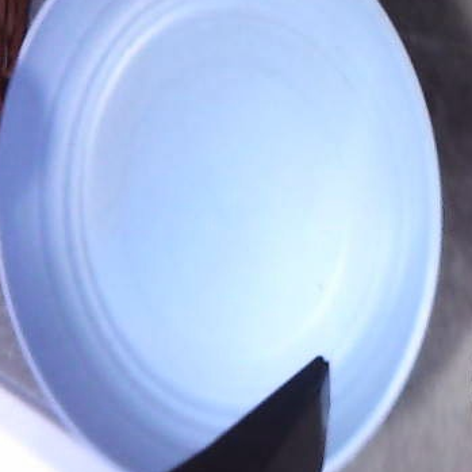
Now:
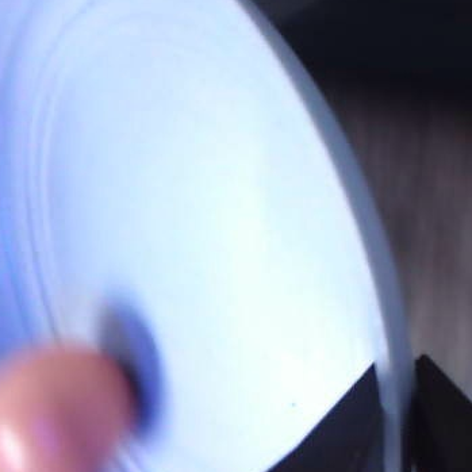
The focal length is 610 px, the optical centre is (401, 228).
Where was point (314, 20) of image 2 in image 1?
out of view
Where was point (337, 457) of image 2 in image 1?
on the gripper
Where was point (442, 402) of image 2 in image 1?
on the gripper
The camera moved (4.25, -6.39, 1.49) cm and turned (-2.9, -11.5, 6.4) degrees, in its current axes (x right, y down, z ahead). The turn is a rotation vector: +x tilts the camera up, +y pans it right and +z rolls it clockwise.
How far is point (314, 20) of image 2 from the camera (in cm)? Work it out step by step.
In image 1: out of view, so can't triangulate
Estimated depth ~ 17.4 cm
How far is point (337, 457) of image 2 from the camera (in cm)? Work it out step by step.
In image 1: it moves with the camera, so can't triangulate
Estimated depth ~ 8.2 cm
